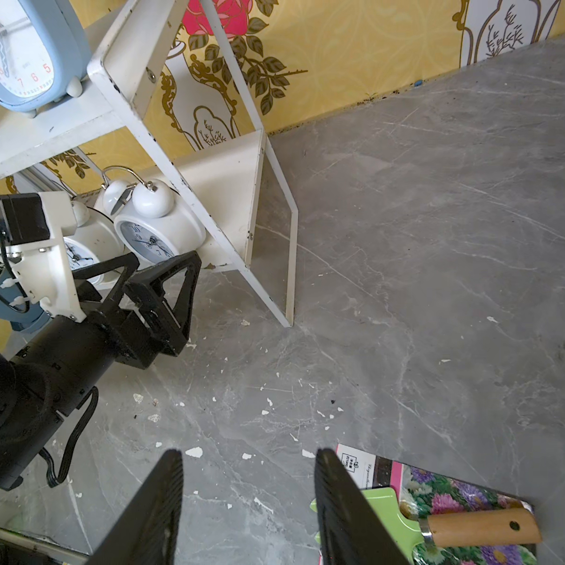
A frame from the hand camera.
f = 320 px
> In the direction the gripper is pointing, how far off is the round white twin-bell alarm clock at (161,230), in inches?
8.9 in
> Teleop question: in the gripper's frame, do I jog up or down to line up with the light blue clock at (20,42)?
up
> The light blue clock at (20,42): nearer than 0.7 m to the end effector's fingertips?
yes
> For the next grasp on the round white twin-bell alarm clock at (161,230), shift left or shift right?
left
